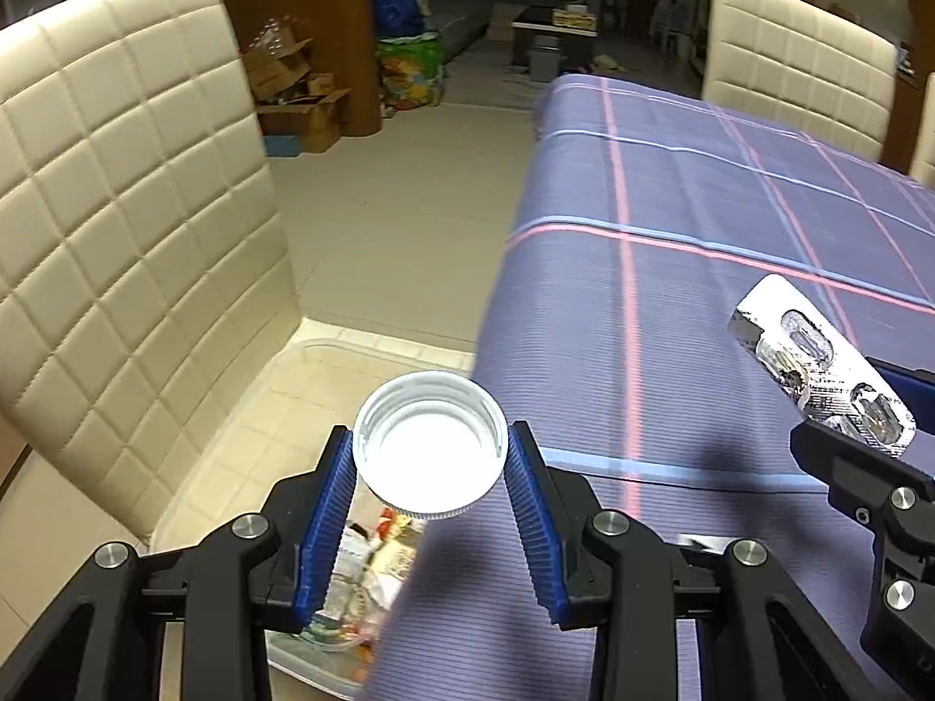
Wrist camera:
### Say someone nudges the blister pack at pixel [818, 370] straight away from the middle of the picture. Would it slide left or right?
right

### First claim: the blister pack at pixel [818, 370] is nearer the camera than the cream quilted chair at pixel [74, 223]. Second claim: the cream quilted chair at pixel [74, 223] is nearer the camera than the blister pack at pixel [818, 370]. Which is true, the first claim or the second claim?
the first claim

### If the cream quilted chair at pixel [74, 223] and the blister pack at pixel [818, 370] were towed in a line straight toward the camera, would the blister pack at pixel [818, 370] be in front?
yes

### After a horizontal mirror of the image, is the blister pack at pixel [818, 370] found to the right or left of the cream quilted chair at pixel [74, 223]?
left

### If a scanner moves across this frame right to left, which of the white bottle cap at pixel [428, 457] or the cream quilted chair at pixel [74, 223] gets scanned earlier?
the white bottle cap

